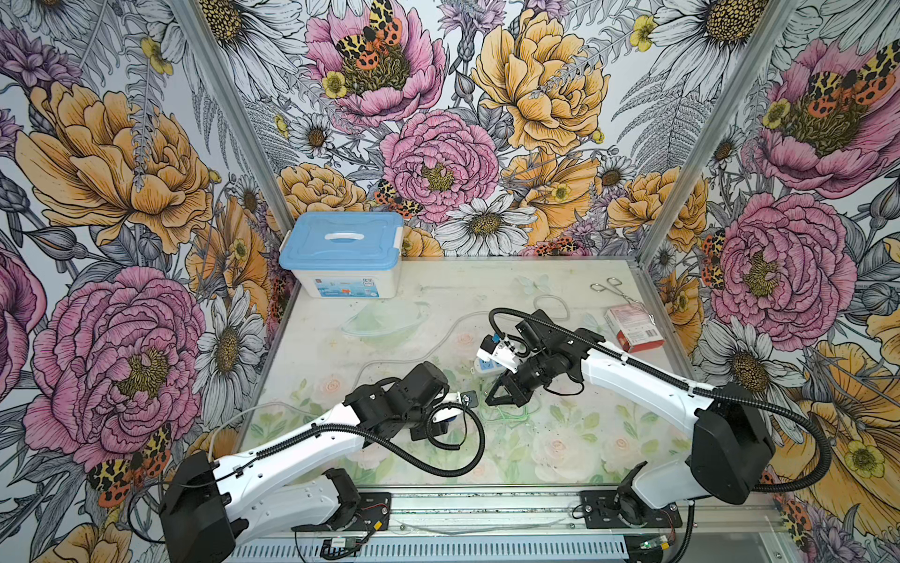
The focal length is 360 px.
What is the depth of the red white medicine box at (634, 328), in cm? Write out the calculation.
Endpoints: (623, 306), (645, 349)
True size ≈ 13.9 cm
Size in pixels = √((645 − 623)² + (349 − 306)²) = 48 px
Distance from the camera = focal length × true size ÷ size in pixels = 360 × 13.9 ÷ 48 = 104.2 cm
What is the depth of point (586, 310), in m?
1.105
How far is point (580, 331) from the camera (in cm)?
62.8
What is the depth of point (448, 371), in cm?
97.2
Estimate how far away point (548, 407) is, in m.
0.908
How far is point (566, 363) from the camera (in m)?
0.602
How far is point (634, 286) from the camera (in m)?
1.166
